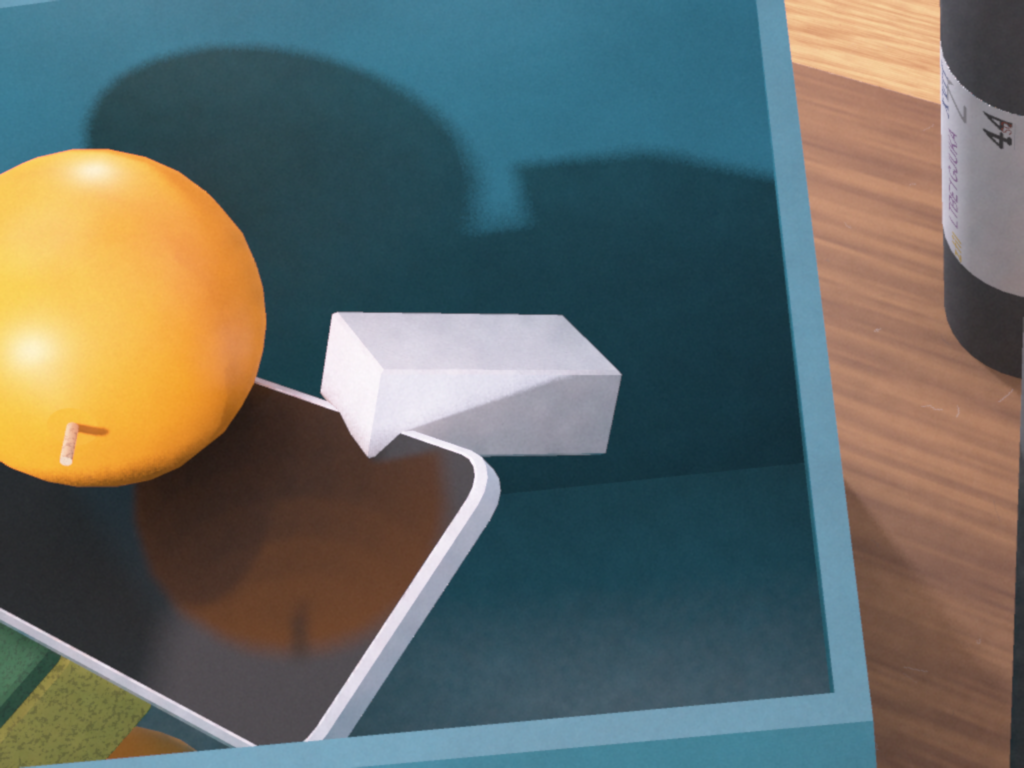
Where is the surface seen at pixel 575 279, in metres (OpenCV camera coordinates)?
(0.016, -0.027, 0.593)

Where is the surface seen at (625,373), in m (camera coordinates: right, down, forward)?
(0.031, -0.003, 0.627)

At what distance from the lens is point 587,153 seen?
553mm

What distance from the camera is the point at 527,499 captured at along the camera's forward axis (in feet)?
2.206

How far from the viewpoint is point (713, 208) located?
0.571 m

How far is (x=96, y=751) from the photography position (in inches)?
21.32

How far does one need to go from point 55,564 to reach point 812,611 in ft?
0.726

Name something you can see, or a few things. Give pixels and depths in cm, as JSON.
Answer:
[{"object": "block", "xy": [471, 382], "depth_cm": 48.3}]

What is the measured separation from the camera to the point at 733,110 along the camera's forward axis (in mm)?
542

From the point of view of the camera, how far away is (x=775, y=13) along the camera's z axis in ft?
1.545

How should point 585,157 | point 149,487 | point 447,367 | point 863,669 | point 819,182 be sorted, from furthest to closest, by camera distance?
point 819,182, point 585,157, point 149,487, point 447,367, point 863,669

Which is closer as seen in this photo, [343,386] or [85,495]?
[343,386]

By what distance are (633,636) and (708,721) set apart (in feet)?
0.853

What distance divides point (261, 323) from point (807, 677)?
20.8cm

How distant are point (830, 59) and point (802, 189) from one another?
1.194 meters

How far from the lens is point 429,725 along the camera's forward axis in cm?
63.4

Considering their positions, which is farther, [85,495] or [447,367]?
[85,495]

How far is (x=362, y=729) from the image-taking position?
637mm
